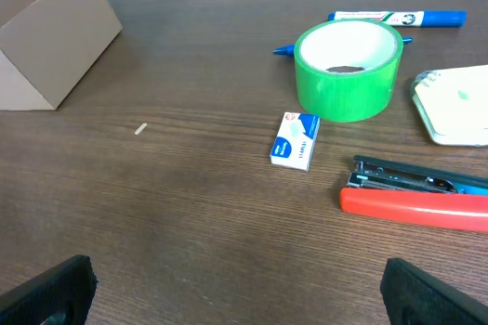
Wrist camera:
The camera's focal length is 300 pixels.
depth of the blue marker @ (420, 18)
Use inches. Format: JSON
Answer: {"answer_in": 12.8}
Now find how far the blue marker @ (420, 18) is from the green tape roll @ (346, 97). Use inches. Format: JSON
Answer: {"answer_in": 6.5}
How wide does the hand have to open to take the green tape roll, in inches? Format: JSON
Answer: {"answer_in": 3.3}
